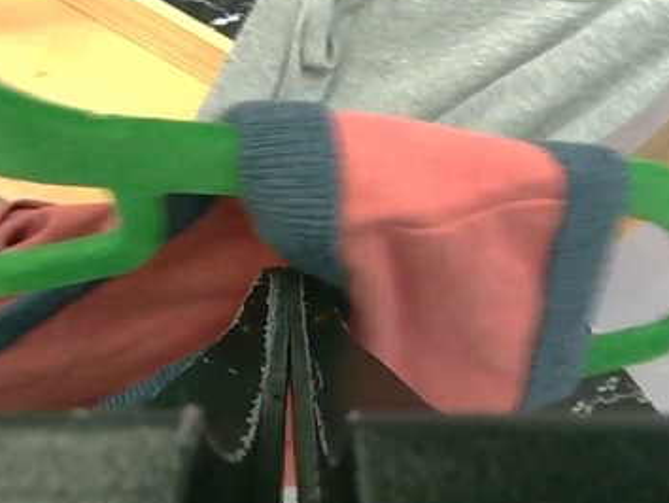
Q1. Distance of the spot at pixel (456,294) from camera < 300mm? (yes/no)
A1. Yes

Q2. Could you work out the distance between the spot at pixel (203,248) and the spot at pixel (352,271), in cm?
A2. 3.4cm

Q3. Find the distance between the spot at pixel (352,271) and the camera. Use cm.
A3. 11.7cm

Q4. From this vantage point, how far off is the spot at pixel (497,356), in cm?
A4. 14.0cm

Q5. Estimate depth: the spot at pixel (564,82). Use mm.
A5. 359mm

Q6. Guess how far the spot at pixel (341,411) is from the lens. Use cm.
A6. 8.1cm

